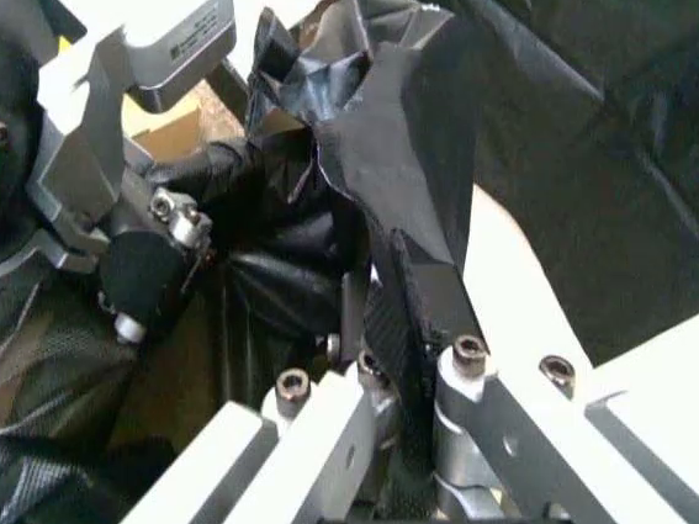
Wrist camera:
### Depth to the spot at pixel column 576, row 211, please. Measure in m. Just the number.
0.338

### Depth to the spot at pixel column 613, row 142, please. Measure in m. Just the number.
0.306

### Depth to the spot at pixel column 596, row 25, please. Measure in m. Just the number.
0.277

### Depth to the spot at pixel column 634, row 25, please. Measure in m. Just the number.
0.265

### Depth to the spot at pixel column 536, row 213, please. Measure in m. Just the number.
0.364

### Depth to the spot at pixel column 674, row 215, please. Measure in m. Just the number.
0.289

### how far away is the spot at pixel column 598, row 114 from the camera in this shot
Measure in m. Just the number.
0.308

